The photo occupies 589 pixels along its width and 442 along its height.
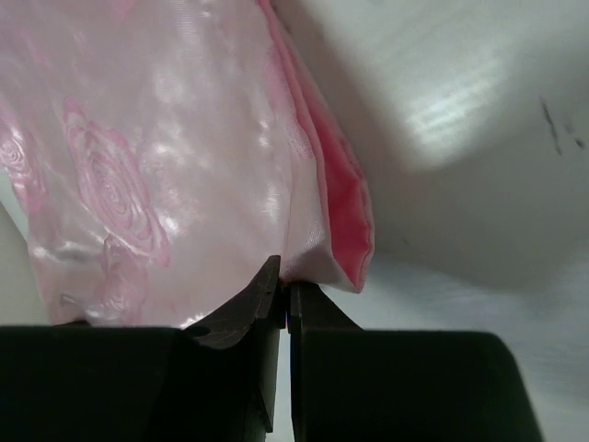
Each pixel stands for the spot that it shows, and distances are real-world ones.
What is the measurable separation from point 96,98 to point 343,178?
0.196m

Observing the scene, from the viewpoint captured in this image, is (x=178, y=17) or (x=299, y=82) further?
(x=178, y=17)

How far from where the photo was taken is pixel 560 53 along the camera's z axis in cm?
7.8

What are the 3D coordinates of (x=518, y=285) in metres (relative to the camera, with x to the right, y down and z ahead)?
(0.064, 0.020, 0.106)

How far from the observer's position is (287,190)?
14.7 cm

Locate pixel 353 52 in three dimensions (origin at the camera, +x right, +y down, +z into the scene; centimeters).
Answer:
(1.5, -4.9, 10.6)

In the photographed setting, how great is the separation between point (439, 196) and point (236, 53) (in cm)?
9.1

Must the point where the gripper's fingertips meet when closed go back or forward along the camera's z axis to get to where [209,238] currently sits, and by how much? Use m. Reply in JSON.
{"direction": "forward", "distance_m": 0.061}

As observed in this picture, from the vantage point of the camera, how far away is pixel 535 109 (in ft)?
0.281

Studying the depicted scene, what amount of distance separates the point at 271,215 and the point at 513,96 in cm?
10.3

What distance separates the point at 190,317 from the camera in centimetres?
26.7

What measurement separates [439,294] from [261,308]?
0.216ft

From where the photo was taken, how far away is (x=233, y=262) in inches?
7.90

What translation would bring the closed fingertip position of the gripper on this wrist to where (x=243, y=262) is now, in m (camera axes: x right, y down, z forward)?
(-0.026, 0.005, 0.045)

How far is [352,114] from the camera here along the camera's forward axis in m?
0.116

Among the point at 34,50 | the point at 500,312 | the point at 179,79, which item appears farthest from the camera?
the point at 34,50

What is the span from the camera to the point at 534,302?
0.345ft

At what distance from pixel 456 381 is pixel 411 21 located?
0.300 ft

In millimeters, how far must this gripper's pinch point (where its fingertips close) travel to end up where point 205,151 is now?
73

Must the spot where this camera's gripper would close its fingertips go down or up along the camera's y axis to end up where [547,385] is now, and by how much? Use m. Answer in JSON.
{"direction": "down", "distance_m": 0.034}

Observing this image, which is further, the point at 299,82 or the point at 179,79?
the point at 179,79

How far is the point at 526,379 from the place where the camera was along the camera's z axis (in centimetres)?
11.7

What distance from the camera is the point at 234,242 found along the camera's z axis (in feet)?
0.634

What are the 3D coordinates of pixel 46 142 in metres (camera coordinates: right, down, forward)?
(-0.227, -0.067, 0.316)

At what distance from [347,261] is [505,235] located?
0.165 feet

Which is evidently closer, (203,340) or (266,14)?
(203,340)

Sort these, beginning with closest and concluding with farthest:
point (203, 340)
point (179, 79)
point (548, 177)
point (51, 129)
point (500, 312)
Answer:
point (203, 340), point (548, 177), point (500, 312), point (179, 79), point (51, 129)
